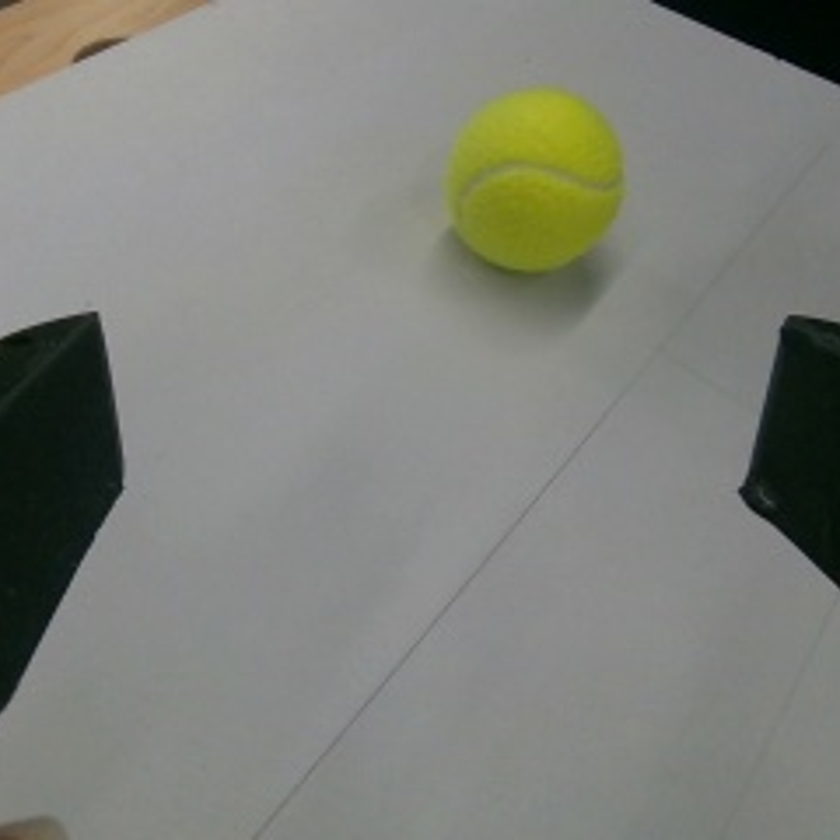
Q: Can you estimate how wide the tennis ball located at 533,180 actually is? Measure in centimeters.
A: 6.2
